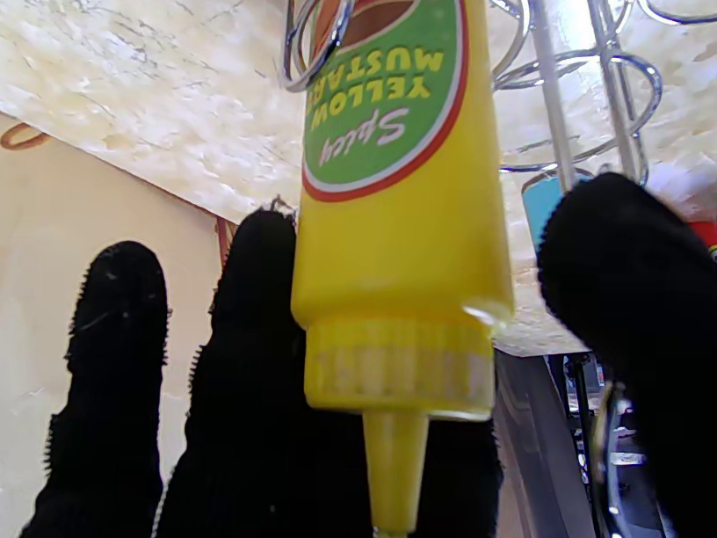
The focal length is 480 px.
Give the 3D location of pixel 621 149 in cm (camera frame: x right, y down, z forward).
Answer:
(16.1, -7.3, 30.6)

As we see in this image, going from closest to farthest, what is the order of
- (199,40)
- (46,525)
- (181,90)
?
(46,525)
(199,40)
(181,90)

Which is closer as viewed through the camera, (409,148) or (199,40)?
(409,148)

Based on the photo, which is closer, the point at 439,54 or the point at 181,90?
the point at 439,54

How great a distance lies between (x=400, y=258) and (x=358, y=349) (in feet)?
0.053

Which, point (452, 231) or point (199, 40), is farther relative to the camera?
point (199, 40)

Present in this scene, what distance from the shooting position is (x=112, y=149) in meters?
0.301

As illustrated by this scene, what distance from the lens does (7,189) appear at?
247 millimetres

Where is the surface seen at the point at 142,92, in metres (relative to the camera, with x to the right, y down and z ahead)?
(-0.116, -0.095, 0.253)

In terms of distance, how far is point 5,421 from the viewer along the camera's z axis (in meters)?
0.216

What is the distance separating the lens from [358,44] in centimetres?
9.5

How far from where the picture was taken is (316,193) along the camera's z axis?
92mm

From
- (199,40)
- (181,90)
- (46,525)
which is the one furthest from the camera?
(181,90)

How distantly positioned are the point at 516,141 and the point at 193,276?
23.6cm

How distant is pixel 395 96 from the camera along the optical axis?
8.8cm

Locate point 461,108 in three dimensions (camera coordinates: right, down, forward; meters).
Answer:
(0.018, -0.028, 0.087)

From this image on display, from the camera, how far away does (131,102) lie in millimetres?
260

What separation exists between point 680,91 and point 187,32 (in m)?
0.247

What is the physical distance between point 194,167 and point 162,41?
11.3cm

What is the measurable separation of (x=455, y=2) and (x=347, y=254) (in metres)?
0.054

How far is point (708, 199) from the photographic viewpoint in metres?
0.370

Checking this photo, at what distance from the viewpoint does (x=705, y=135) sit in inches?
11.56

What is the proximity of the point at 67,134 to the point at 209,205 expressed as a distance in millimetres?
113
